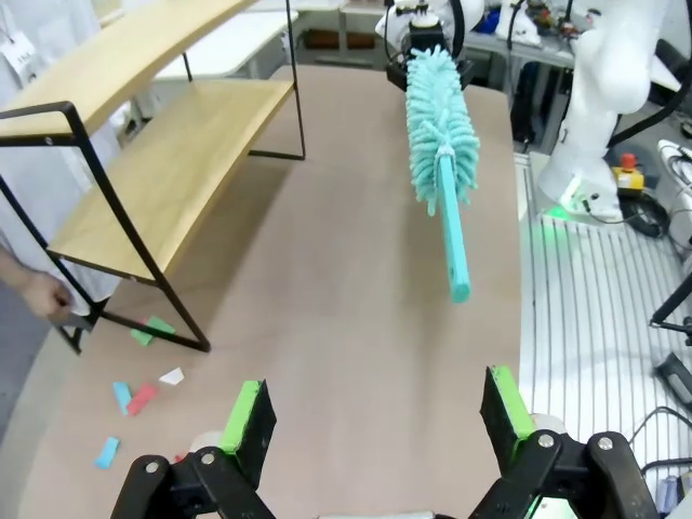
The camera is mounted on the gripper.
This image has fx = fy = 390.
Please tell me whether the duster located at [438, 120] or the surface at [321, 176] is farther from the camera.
surface at [321, 176]
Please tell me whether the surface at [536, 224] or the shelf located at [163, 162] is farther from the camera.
surface at [536, 224]
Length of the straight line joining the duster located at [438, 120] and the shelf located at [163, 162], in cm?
34.9
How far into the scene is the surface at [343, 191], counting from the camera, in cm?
65.6
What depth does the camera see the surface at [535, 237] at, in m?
0.779
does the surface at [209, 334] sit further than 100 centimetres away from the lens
no
